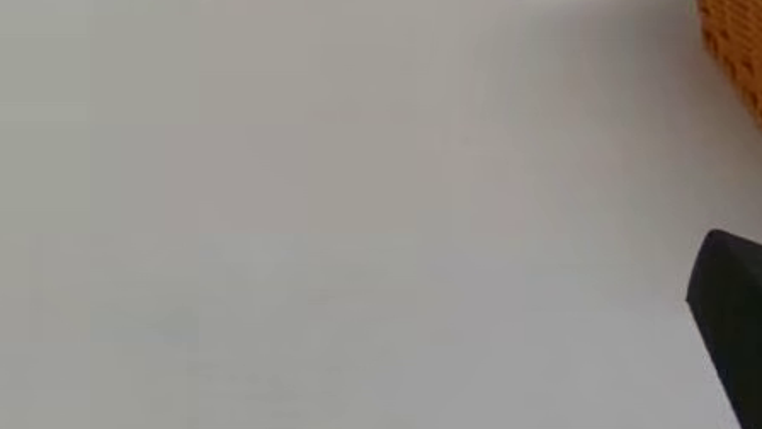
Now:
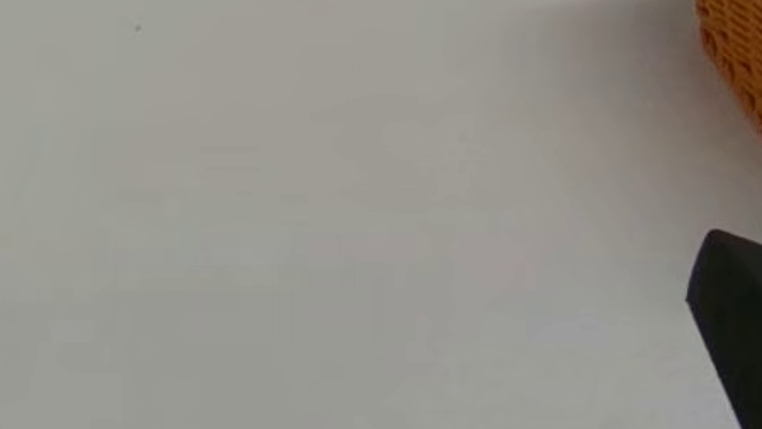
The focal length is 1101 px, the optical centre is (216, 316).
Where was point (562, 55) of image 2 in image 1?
[563, 55]
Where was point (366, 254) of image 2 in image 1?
[368, 254]
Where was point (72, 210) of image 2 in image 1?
[75, 213]
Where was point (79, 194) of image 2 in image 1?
[82, 197]
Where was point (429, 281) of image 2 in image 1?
[431, 281]
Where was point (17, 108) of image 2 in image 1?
[21, 112]
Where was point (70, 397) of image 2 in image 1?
[74, 398]
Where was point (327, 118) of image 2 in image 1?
[329, 120]
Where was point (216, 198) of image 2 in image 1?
[219, 200]
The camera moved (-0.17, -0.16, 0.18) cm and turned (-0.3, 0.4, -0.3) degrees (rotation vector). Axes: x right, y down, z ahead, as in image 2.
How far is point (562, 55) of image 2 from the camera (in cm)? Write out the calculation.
In image 1: (563, 55)
Lens distortion: small
Corrected for the turn = (563, 55) rotated by (0.3, -0.4, 0.3) degrees = (556, 51)
Parallax in x = 556 - 562 = -6 px, too small to triangulate
Depth by eye ≈ 48.1 cm
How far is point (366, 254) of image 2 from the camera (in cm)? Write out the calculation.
In image 1: (368, 254)
Lens distortion: small
Corrected for the turn = (368, 254) rotated by (0.3, -0.4, 0.3) degrees = (361, 249)
Parallax in x = 361 - 366 = -5 px, too small to triangulate
Depth by eye ≈ 40.7 cm
